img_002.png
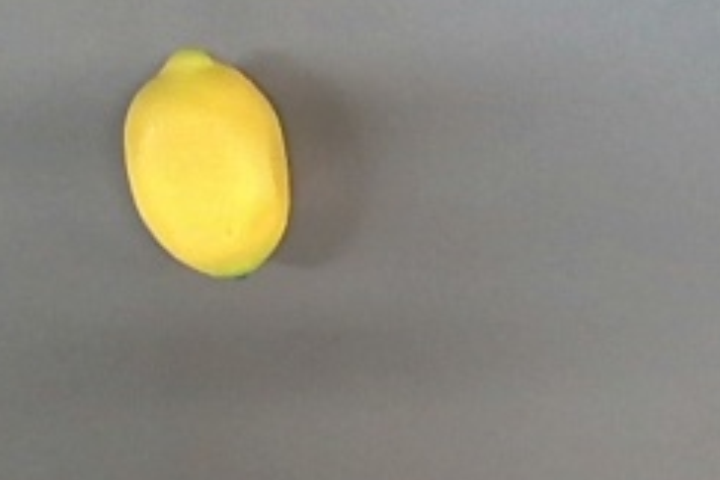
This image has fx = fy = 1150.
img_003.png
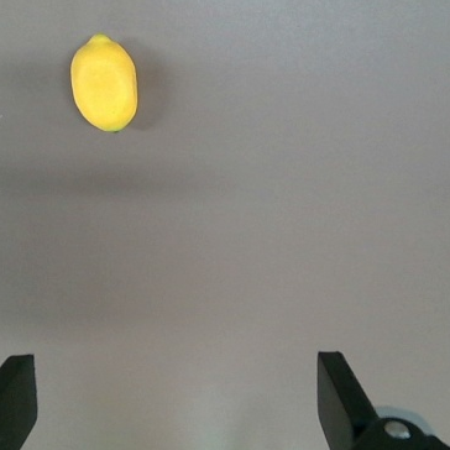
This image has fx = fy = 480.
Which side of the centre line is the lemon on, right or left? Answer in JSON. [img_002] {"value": "left"}
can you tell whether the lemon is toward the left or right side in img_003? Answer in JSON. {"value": "left"}
